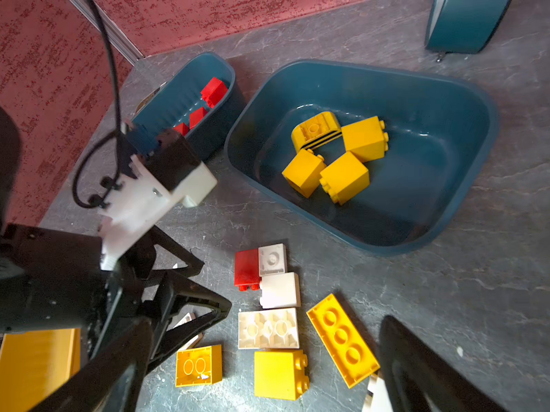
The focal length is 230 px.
How far is the yellow brick seen at (344, 176) beyond where the jaws currently end, along the gripper axis in cm? Leave out the unit.
=> 16.5
how far the white lego seen at (266, 328) from gripper fingers
Report lengths in cm. Leave out the unit.
=> 15.5
how far left or right do the fingers have to go to be in line with the yellow brick seen at (344, 176)
Report lengths in cm. Leave out the unit. Positive means right.
=> 9.0
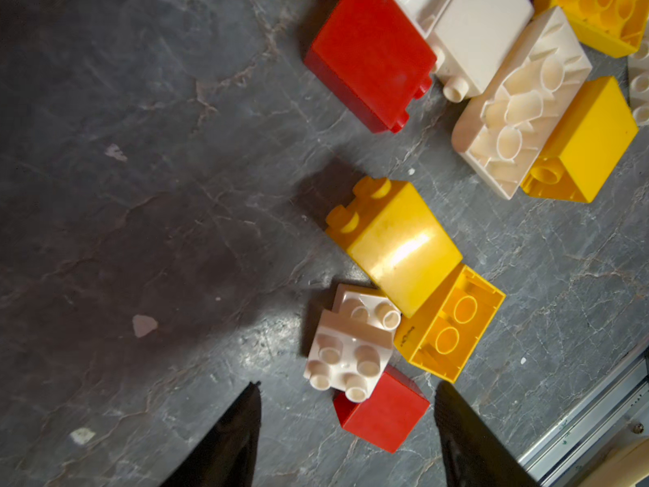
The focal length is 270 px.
How far is the large yellow plastic brick seen at (387, 230) beyond where the jaws currently end, along the gripper axis in cm? Leave out the unit.
=> 2.5
how far the red lego seen at (371, 58) from gripper fingers
Report lengths in cm. Leave out the unit.
=> 11.2
how far left or right do the fingers have to go to be in line with the large yellow plastic brick seen at (387, 230)
Report lengths in cm. Leave out the unit. Count right as positive.
=> 1.5
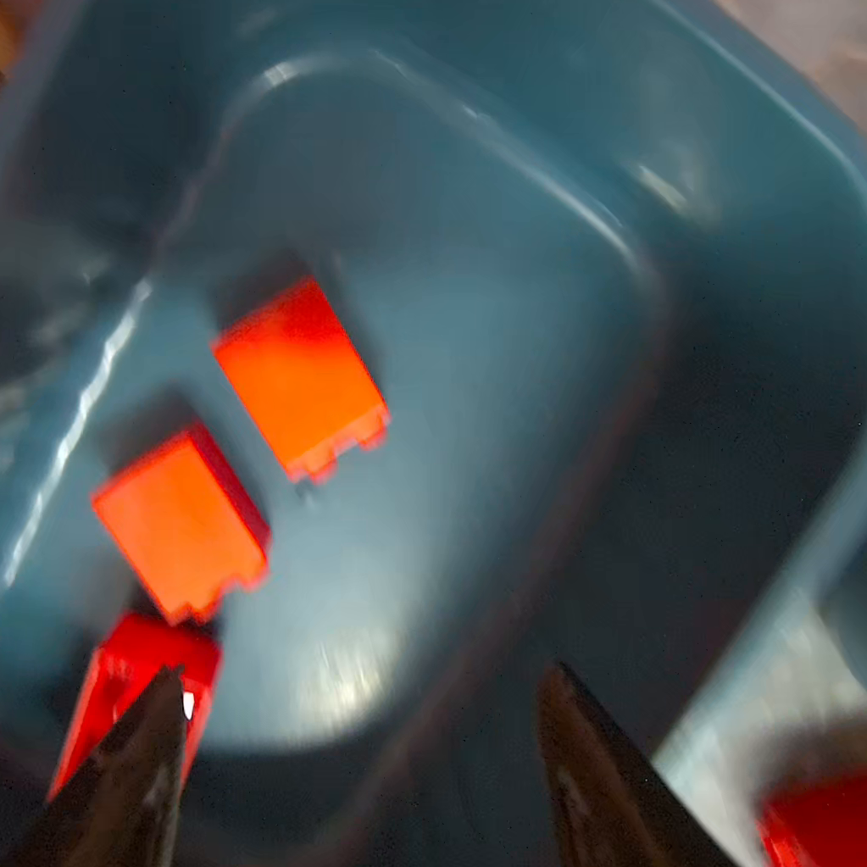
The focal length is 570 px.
How far is the dark teal container seen at (376, 77) beyond where the jaws currently end, along the gripper axis in cm? Leave out the unit.
=> 10.3
how far left or right do the fingers have to go to be in line with the dark teal container seen at (376, 77)
Report lengths in cm. Leave out the unit. Count right as positive.
=> 0.6
